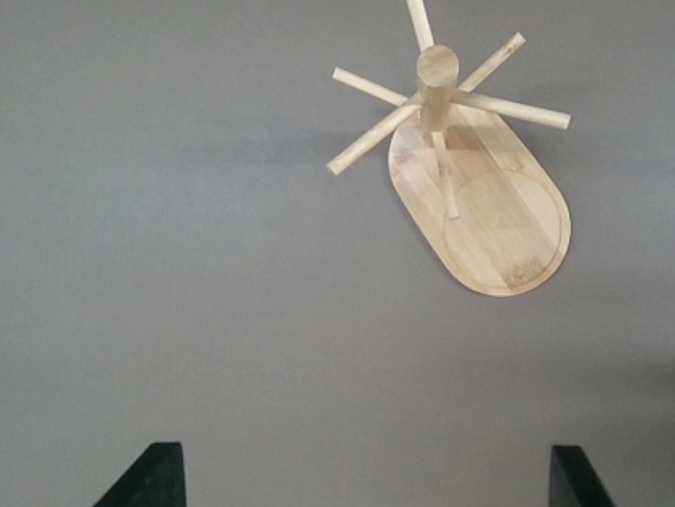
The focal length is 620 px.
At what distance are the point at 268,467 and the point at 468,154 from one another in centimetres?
38.9

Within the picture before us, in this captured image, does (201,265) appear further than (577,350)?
Yes

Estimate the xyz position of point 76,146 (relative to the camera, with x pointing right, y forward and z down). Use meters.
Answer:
(-0.273, 0.685, -0.113)

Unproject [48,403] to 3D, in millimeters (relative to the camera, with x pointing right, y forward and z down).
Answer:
(-307, 702, 160)

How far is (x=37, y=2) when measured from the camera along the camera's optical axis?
2.245 feet

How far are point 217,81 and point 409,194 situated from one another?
23.4cm

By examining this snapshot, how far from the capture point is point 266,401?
66.9 centimetres

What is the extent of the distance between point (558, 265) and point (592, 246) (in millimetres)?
40

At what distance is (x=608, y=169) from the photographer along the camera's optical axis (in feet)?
2.001

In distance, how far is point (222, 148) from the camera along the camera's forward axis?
664 mm

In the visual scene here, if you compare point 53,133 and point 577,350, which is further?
point 53,133

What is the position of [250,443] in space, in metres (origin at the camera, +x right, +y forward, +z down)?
(-0.090, 0.673, 0.201)

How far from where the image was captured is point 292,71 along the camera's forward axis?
0.650 metres

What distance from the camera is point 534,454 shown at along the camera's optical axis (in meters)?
0.633

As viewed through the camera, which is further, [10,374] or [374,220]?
[10,374]

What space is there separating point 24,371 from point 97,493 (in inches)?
5.99

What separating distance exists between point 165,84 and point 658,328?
572mm

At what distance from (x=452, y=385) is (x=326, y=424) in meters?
0.139

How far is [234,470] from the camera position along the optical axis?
2.221 feet

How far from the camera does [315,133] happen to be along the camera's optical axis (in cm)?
65.0

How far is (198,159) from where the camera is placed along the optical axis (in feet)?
2.191
